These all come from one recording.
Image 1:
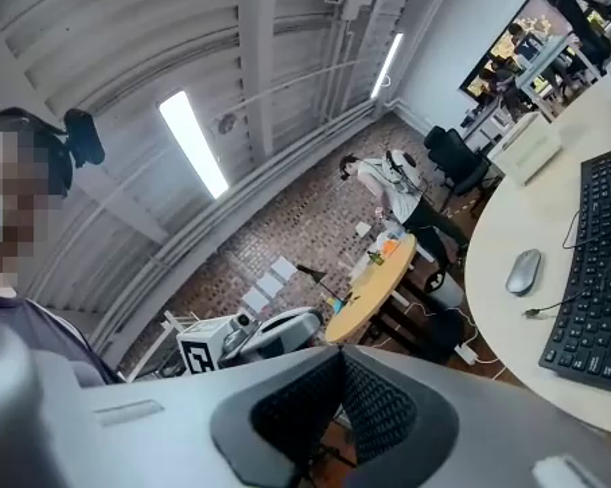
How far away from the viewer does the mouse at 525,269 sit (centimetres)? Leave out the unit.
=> 24
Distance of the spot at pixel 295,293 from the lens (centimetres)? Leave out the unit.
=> 263
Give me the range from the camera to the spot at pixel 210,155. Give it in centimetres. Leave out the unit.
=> 158
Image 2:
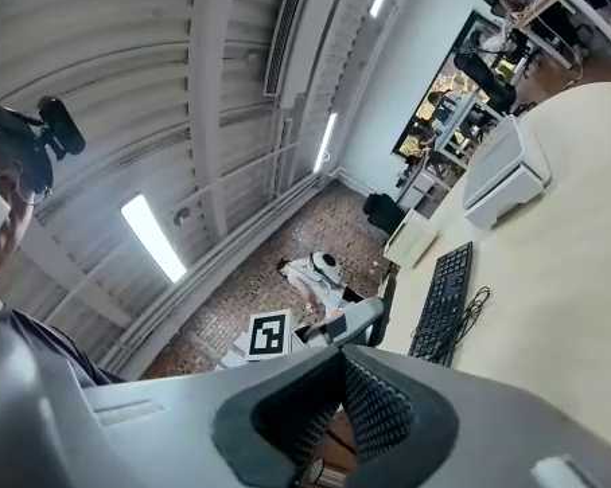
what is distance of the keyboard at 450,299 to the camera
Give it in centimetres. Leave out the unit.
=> 34
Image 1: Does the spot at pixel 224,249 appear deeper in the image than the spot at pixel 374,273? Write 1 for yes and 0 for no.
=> 1
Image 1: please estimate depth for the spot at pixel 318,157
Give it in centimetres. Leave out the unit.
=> 333
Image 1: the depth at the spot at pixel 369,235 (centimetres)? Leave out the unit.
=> 298
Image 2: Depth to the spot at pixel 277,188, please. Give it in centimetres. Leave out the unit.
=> 373
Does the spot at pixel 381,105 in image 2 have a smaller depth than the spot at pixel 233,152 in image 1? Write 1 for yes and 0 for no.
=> 0
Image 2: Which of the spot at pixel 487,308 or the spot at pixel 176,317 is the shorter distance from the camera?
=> spot at pixel 487,308
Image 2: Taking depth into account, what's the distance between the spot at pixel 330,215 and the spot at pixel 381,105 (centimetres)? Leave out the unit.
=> 266
